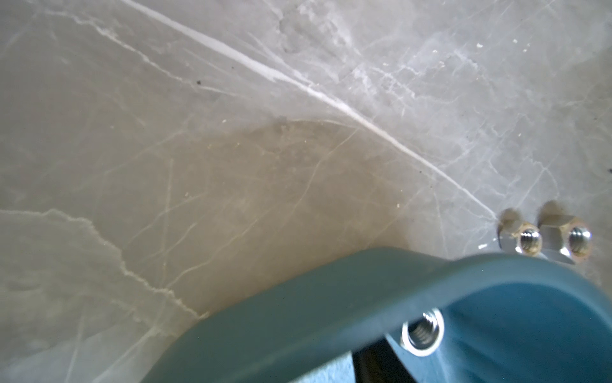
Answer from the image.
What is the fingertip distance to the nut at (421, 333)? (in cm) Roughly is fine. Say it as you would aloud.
six centimetres

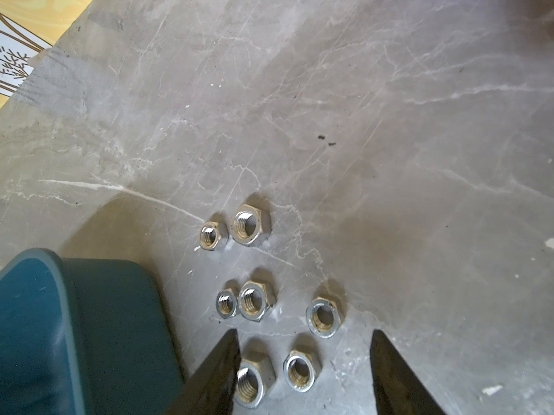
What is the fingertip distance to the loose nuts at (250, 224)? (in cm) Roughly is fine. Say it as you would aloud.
nine centimetres

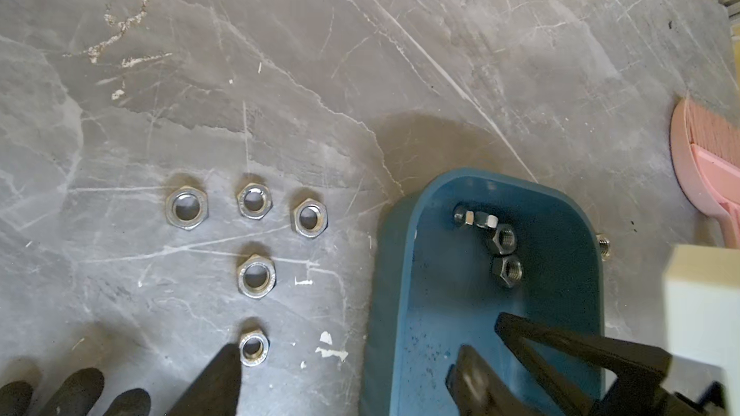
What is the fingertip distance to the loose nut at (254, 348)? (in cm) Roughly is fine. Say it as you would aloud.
fifteen centimetres

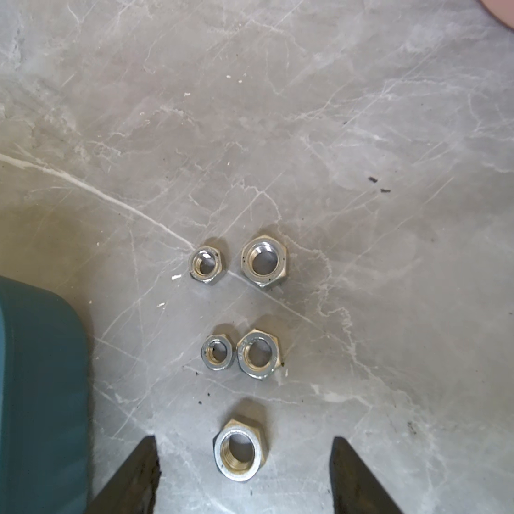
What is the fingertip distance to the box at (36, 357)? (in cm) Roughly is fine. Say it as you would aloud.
ten centimetres

